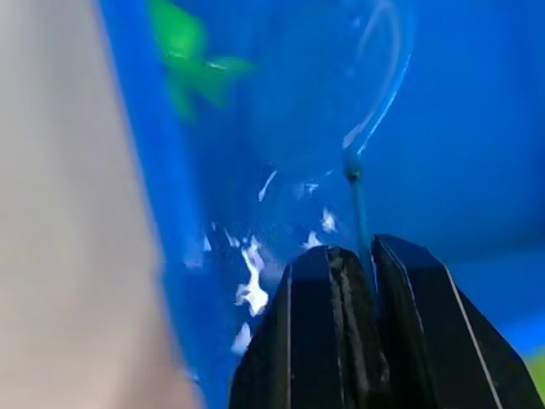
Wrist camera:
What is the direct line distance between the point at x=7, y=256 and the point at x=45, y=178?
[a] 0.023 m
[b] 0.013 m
[a]
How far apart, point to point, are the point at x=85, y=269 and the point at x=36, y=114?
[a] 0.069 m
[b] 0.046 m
[b]
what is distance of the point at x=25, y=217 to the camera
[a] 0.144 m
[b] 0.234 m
[a]
